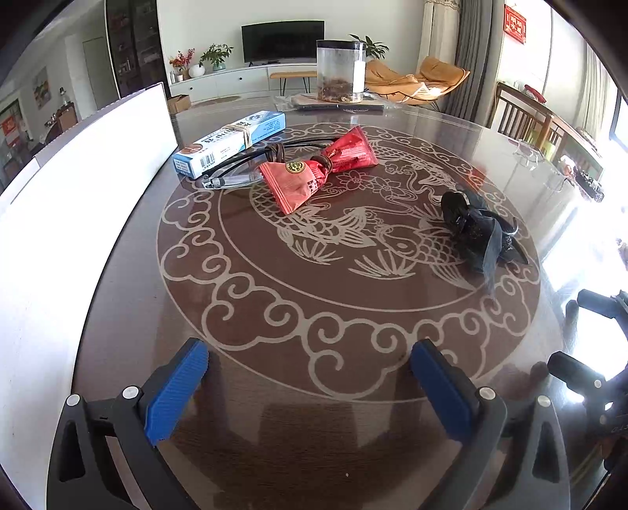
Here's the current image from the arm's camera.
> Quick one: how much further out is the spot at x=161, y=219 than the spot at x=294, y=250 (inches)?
0.9in
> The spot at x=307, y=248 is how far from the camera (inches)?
6.1in
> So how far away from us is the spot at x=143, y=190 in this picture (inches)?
8.0in
